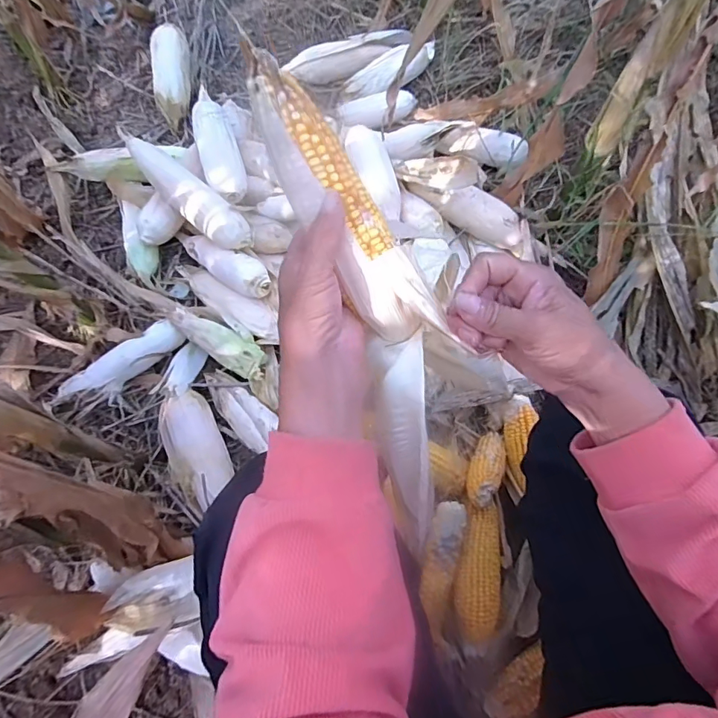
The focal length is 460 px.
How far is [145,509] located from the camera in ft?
1.892

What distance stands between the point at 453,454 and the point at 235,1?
111.2cm

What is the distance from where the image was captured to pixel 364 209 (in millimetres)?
325

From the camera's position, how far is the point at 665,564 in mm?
294

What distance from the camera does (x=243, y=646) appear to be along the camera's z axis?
0.863 feet

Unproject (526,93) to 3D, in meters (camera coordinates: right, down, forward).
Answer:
(0.272, -0.430, 0.706)

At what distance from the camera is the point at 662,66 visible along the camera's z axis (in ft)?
1.618

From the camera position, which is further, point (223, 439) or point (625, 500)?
point (223, 439)

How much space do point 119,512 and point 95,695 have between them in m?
0.168

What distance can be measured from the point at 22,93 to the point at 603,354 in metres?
1.185

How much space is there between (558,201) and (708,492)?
1.867ft

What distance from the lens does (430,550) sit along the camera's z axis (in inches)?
24.10

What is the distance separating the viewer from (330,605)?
26.4 cm

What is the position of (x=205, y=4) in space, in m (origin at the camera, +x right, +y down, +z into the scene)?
(-0.346, -0.806, 1.012)

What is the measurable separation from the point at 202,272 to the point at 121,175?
224 millimetres

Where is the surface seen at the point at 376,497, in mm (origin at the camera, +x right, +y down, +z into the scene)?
(12, 90, 306)

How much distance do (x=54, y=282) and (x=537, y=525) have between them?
722 mm

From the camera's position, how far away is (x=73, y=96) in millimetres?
943

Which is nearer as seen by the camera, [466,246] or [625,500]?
[625,500]

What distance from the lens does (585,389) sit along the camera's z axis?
302 mm

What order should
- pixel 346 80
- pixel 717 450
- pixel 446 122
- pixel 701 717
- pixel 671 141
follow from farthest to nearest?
pixel 346 80 > pixel 446 122 > pixel 671 141 > pixel 717 450 > pixel 701 717

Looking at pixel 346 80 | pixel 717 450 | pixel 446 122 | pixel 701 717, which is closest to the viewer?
pixel 701 717

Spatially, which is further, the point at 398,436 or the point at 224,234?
the point at 224,234
